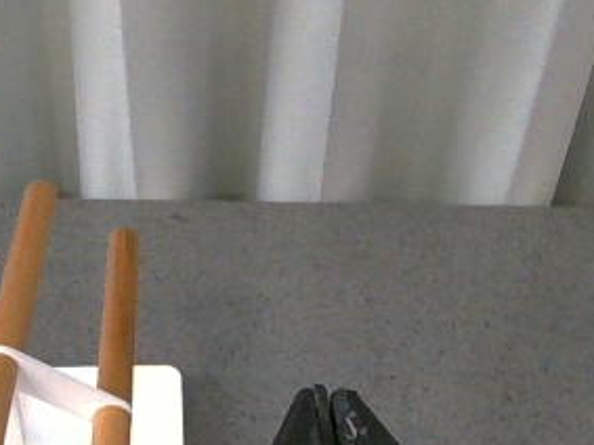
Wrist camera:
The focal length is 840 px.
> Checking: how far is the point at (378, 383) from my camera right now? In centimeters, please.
50.2 centimeters, roughly.
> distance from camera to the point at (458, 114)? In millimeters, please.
It's 666 millimeters away.
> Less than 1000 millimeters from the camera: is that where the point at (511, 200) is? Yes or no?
yes
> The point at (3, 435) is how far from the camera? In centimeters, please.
Somewhere near 26.4 centimeters.
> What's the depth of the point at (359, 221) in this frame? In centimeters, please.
It's 65.9 centimeters away.
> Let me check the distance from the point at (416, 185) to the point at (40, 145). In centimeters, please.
My estimate is 30.6 centimeters.
